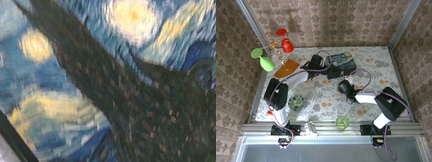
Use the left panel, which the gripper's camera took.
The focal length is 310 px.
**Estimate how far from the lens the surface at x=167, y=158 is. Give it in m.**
About 0.139 meters from the camera.

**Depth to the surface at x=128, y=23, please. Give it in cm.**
16.2 centimeters or so.

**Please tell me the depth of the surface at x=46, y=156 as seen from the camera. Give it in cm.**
It's about 12.4 centimeters away.

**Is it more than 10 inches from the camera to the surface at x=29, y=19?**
no

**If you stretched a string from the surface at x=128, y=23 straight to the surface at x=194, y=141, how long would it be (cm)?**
Around 6.8 centimeters.

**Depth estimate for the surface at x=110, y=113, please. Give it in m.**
I'd say 0.140 meters.

